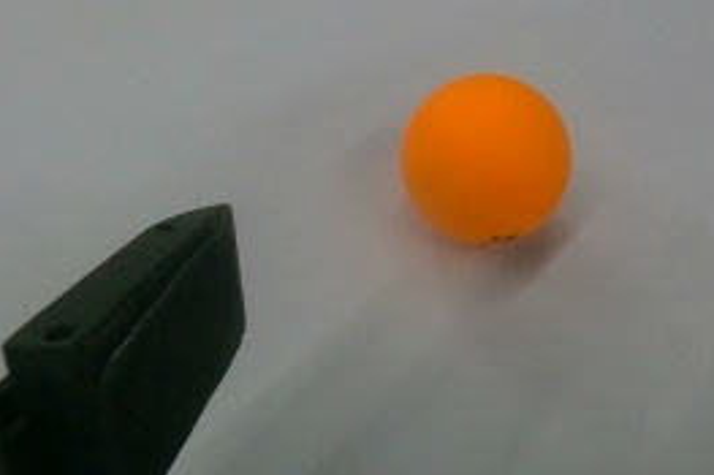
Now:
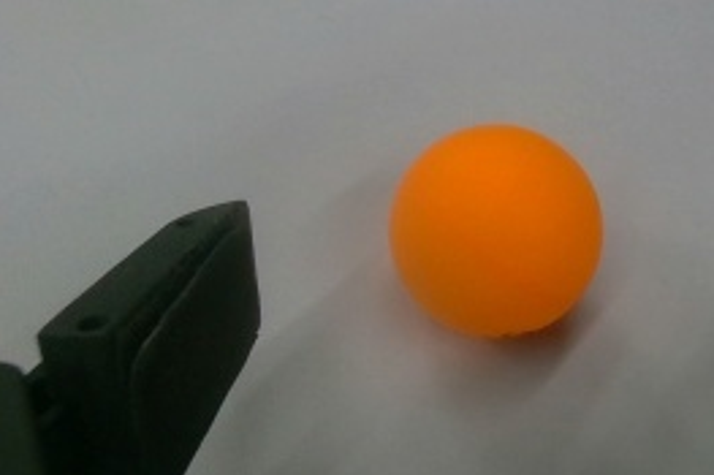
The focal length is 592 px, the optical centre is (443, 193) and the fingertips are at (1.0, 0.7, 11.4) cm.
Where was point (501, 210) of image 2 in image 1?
[490, 139]
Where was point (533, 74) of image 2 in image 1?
[523, 50]
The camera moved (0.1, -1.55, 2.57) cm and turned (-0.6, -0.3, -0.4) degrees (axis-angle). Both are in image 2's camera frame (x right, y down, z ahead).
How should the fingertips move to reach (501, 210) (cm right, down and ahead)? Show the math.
Same point in image 1: (490, 139)
Lens distortion: small
Without the rotation = (490, 139) rotated by (0.6, 0.3, 0.4) degrees = (494, 133)
Disparity in y = 133 - 210 = -77 px
Pixels from centre = 133 - 193 = -60 px
Depth = (focal length * move down - pixels from centre * move ahead) / disparity = (592 * (-1.55) - (-60) * 2.57) / (-77) = (-917.6 - (-154.2)) / (-77) = -763.4 / (-77) = 9.9 cm
Right of the camera = (x - centre x) * depth / focal length = (501 - 443) * 9.9 / 592 = 1.0 cm
Down from the camera = (y - centre y) * depth / focal length = (210 - 193) * 9.9 / 592 = 0.3 cm
From the fingertips = (right, down, depth) - fingertips = (1.0, 0.3, 9.9) - (1.0, 0.7, 11.4) = (0.0, -0.4, -1.5) cm
If I closed now, would that point be between the fingertips? yes
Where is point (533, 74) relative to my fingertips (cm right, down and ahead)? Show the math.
Same point in image 1: (523, 50)
Lens distortion: small
Without the rotation = (523, 50) rotated by (0.6, 0.3, 0.4) degrees = (527, 44)
Disparity in y = 44 - 74 = -30 px
Pixels from centre = 44 - 193 = -149 px
Depth = (focal length * move down - pixels from centre * move ahead) / disparity = (592 * (-1.55) - (-149) * 2.57) / (-30) = (-917.6 - (-382.93)) / (-30) = -534.67 / (-30) = 17.8 cm
Right of the camera = (x - centre x) * depth / focal length = (533 - 443) * 17.8 / 592 = 2.7 cm
Down from the camera = (y - centre y) * depth / focal length = (74 - 193) * 17.8 / 592 = -3.6 cm
From the fingertips = (right, down, depth) - fingertips = (2.7, -3.6, 17.8) - (1.0, 0.7, 11.4) = (1.7, -4.3, 6.4) cm
If I closed now, would that point be between the fingertips? no
